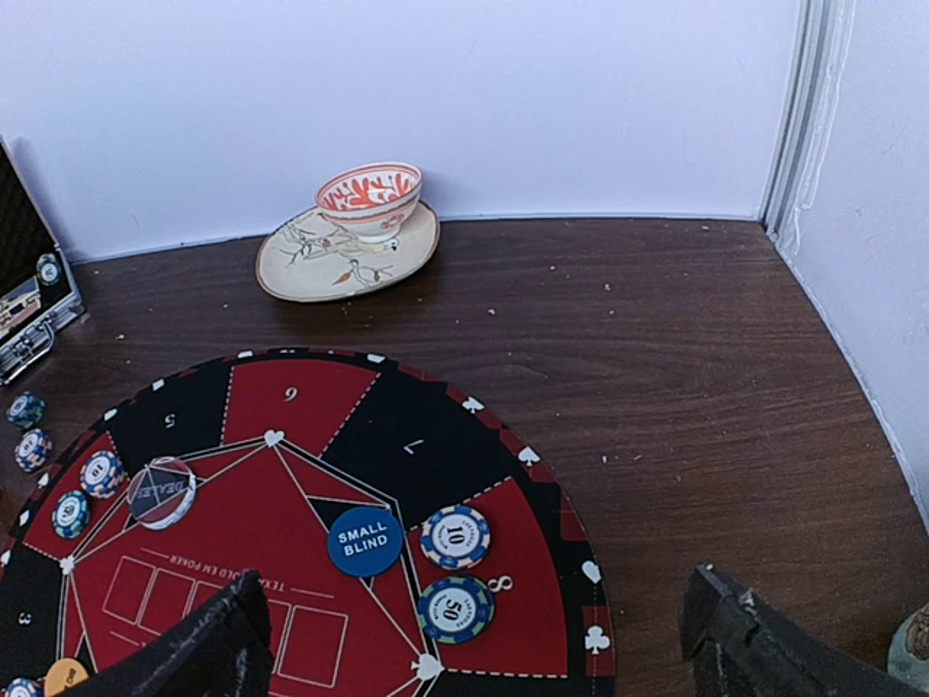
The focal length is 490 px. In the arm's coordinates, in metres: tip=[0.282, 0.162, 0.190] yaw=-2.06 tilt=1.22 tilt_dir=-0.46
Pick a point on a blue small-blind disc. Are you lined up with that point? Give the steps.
Blue small-blind disc: at (366, 542)
Going straight down, the gripper lands at: (507, 693)
Offset right in the image: about -0.084 m
Offset up in the image: about 0.092 m
Image right, in the arm's axes = (cos(yaw), sin(yaw)) = (cos(-2.06), sin(-2.06)) = (-0.470, -0.883)
Image up, in the arm's axes = (-sin(yaw), cos(yaw)) = (0.883, -0.470)
Move = offset right * image right + offset up * image up = -0.084 * (-0.470, -0.883) + 0.092 * (0.883, -0.470) = (0.121, 0.031) m
Goal = tip + move = (0.282, 0.162) + (0.121, 0.031) = (0.403, 0.193) m
Distance to move = sqrt(0.121^2 + 0.031^2) = 0.125 m
Lined up (within 0.02 m)? 0.125 >= 0.02, so no
